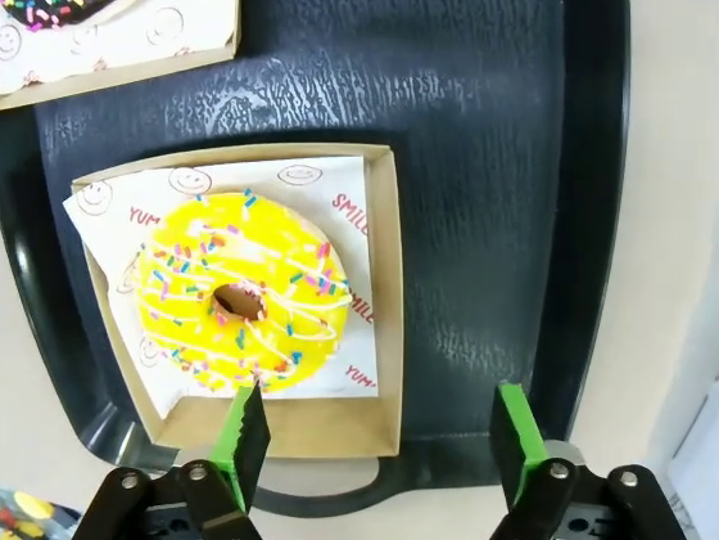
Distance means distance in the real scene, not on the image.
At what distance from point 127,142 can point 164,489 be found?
158 mm

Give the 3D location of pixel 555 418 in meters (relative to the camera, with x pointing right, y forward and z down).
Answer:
(0.104, 0.224, 0.079)

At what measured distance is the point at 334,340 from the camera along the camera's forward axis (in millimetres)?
189

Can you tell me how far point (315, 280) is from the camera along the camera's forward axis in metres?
0.177

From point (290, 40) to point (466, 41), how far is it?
7.1 centimetres

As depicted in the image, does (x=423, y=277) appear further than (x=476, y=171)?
Yes

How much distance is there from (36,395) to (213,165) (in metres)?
0.239

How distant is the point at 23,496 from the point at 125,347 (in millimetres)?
604

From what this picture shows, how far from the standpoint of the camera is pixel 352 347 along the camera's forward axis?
8.03 inches

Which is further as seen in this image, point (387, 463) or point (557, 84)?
point (387, 463)

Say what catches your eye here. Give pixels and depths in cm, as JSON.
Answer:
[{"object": "yellow donut", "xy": [243, 292], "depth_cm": 18.6}]

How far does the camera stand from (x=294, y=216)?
0.564 feet

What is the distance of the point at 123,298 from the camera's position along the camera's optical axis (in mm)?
187

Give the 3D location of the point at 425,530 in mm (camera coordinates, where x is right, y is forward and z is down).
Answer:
(47, 295, 186)

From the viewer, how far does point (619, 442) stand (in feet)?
0.856

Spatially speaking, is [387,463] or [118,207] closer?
[118,207]

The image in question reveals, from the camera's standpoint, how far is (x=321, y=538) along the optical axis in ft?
0.998

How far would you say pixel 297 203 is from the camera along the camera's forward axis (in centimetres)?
17.5
